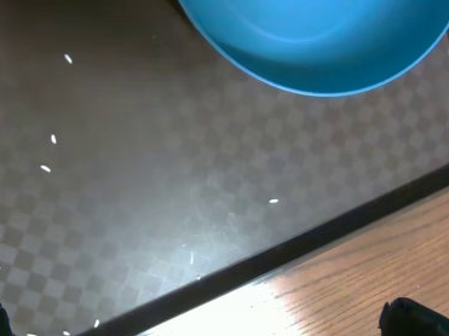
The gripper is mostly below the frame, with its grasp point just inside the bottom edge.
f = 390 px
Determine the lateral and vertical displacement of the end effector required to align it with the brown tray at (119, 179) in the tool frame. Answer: In gripper coordinates, pointing the fingers straight at the brown tray at (119, 179) calls for a shift of 50 millimeters to the left and 45 millimeters down.
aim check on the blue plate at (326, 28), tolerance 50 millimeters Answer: No.
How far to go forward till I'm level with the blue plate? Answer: The forward distance from the fingertips along the tool axis to the blue plate is 229 millimeters.
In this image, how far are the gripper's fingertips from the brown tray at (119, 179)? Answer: Right now, the brown tray is 184 millimeters from the gripper tips.
